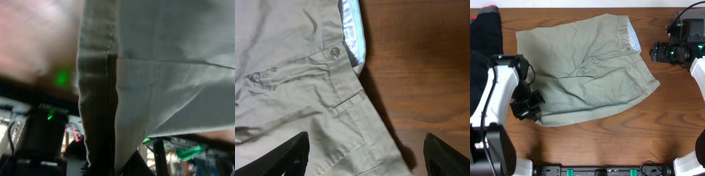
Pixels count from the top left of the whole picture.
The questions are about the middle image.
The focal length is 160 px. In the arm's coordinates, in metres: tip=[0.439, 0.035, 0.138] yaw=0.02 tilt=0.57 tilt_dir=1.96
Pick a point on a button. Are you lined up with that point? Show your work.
Button: at (335, 51)
Spot straight below the gripper: (389, 120)
Offset right in the image ≈ -0.086 m
Offset up in the image ≈ 0.110 m
Image right, in the arm's axes = (cos(yaw), sin(yaw)) = (cos(0.02), sin(0.02)) = (1.000, 0.020)
Image up, in the arm's axes = (-sin(yaw), cos(yaw)) = (-0.020, 1.000)
Move = offset right × image right + offset up × image up = -0.086 × (1.000, 0.020) + 0.110 × (-0.020, 1.000) = (-0.088, 0.108) m
Target = tip + move = (0.439, 0.035) + (-0.088, 0.108) = (0.351, 0.143) m
Length of the move = √((-0.088)² + 0.108²) = 0.139 m
Lined up (within 0.02 m)? 0.139 ≥ 0.02, so no
